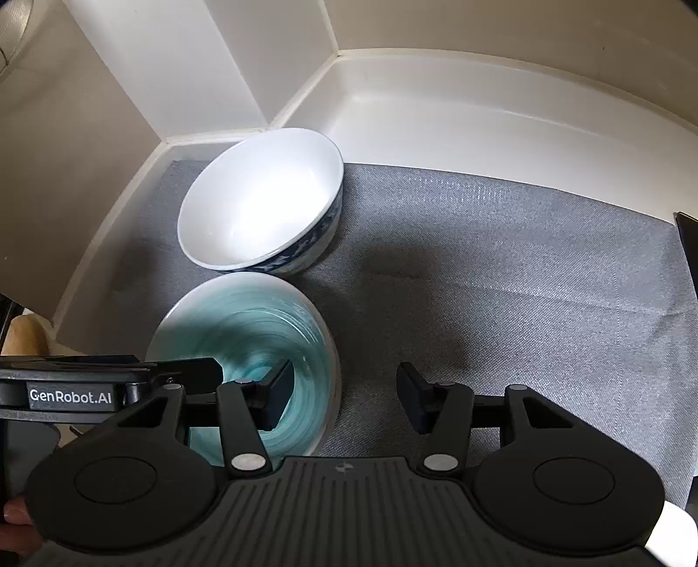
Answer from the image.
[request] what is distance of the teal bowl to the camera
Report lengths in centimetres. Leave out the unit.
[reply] 17.2
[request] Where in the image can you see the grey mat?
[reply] x=501, y=270
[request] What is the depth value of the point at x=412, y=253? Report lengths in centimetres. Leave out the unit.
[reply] 21.6
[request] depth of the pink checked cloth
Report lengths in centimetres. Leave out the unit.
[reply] Not in frame.
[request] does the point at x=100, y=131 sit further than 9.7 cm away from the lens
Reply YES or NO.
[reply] YES.
